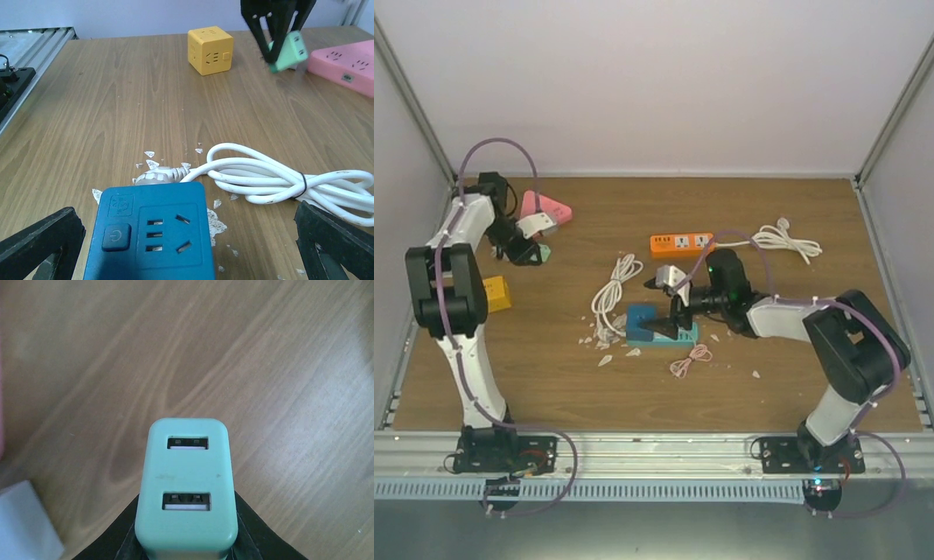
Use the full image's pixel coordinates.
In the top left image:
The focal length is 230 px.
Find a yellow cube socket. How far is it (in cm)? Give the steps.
Position in the image: (210, 51)
Edge pixels: (210, 27), (210, 74)
Apparent size = 74 − 27 = 47 px
Real size ≈ 8.2 cm
Distance = focal length × real size ÷ apparent size = 230 × 8.2 ÷ 47 = 40.1 cm
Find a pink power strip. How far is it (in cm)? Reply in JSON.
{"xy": [348, 64], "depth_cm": 35.7}
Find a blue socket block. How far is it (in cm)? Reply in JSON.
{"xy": [149, 233], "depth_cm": 11.4}
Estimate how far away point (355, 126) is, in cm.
30.0
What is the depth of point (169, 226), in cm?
11.5
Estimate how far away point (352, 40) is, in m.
0.50
